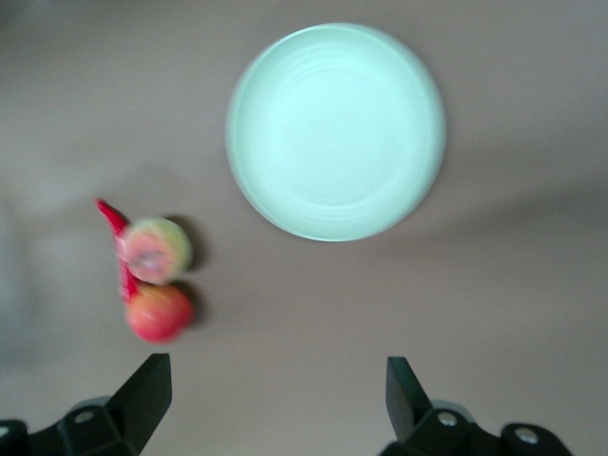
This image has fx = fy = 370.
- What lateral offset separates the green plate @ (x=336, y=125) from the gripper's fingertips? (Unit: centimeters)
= right: 4.7
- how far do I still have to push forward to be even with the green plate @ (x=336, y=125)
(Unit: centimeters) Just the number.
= 26.1
